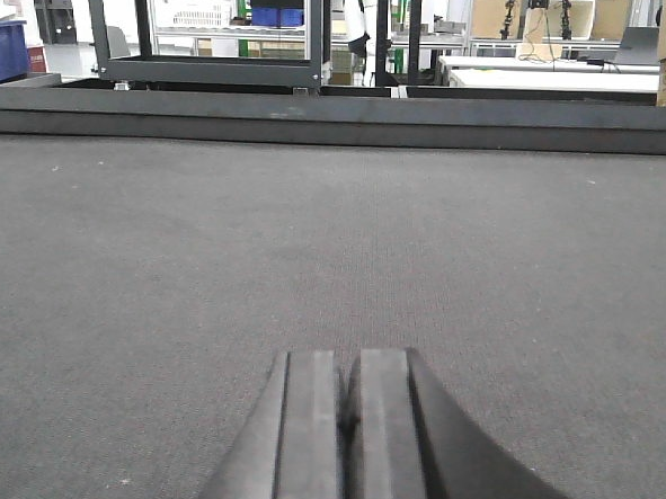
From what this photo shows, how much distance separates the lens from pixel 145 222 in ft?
2.091

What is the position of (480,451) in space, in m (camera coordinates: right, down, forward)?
(0.021, 0.029, 0.081)

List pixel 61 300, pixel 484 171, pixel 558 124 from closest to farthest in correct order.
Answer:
pixel 61 300, pixel 484 171, pixel 558 124

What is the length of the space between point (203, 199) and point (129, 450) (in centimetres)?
43.4

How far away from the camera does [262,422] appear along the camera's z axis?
92 mm

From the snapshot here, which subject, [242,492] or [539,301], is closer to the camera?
[242,492]

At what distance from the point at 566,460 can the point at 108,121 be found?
3.066 feet

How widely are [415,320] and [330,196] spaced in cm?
32.2

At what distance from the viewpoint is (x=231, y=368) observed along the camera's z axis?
1.277 feet

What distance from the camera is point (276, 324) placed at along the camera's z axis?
0.442 meters

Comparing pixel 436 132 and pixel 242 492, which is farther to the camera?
pixel 436 132

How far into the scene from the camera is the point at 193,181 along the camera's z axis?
2.565 ft

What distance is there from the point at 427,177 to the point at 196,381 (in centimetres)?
54.4

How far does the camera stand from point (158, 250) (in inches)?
22.38

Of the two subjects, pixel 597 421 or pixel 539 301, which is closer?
pixel 597 421

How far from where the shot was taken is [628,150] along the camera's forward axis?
98.7cm

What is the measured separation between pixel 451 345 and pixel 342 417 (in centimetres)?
34.0

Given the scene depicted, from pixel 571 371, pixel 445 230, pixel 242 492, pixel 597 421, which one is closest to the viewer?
pixel 242 492

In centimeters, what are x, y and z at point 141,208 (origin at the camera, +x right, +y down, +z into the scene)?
(-23.1, -4.9, 67.9)

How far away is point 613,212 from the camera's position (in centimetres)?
69.5

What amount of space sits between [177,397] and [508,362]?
0.748ft

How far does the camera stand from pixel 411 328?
0.439 m

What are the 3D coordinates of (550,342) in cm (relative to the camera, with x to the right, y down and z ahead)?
(16.4, 7.1, 42.3)
